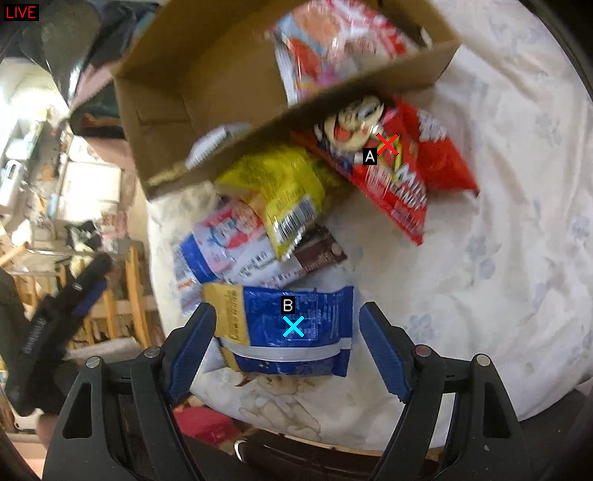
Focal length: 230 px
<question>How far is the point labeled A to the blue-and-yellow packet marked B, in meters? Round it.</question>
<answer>0.12m</answer>
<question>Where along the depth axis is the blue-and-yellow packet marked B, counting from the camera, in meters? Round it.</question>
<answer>0.14m</answer>
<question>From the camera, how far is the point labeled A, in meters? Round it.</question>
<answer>0.10m</answer>
